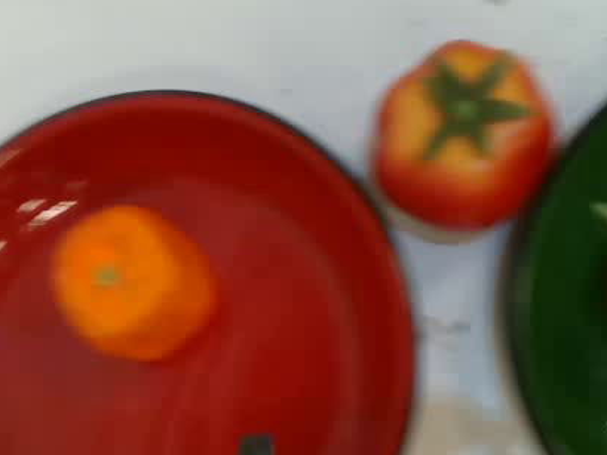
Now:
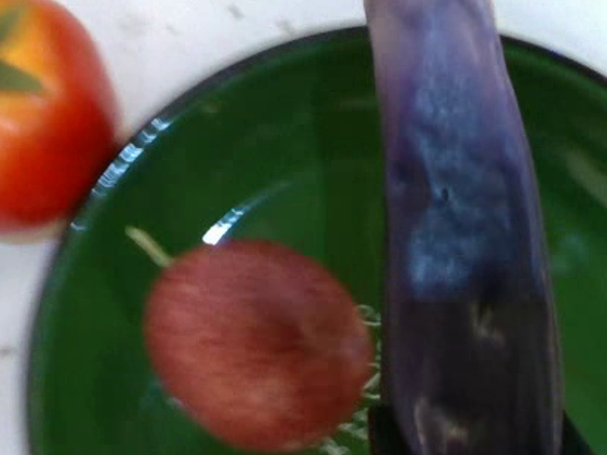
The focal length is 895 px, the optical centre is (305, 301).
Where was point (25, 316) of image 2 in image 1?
[480, 298]
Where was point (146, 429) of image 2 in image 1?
[599, 372]
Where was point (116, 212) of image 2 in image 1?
[564, 203]
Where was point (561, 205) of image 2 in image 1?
out of view
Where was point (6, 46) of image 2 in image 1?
[495, 89]
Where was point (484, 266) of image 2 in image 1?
out of view
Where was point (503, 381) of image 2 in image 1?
out of view
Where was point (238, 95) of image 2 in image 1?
out of view
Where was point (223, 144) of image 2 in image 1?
out of view
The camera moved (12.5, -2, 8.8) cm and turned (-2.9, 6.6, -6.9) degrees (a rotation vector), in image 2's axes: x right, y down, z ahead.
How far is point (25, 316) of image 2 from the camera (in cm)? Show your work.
Match in image 1: (480, 298)
Lens distortion: small
Corrected for the turn = (480, 298) rotated by (2.9, -6.6, 6.9) degrees = (377, 268)
Disparity in x = 377 - 25 = 352 px
Pixels from centre = 377 - 305 = 72 px
Depth = (focal length * move right - pixels from centre * move ahead) / disparity = (895 * 12.5 - 72 * 8.8) / 352 = (11187.5 - 633.6) / 352 = 10553.9 / 352 = 30.0 cm
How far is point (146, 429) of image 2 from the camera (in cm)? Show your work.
Match in image 1: (599, 372)
Lens distortion: small
Corrected for the turn = (599, 372) rotated by (2.9, -6.6, 6.9) degrees = (480, 353)
Disparity in x = 480 - 146 = 334 px
Pixels from centre = 480 - 305 = 175 px
Depth = (focal length * move right - pixels from centre * move ahead) / disparity = (895 * 12.5 - 175 * 8.8) / 334 = (11187.5 - 1540) / 334 = 9647.5 / 334 = 28.9 cm
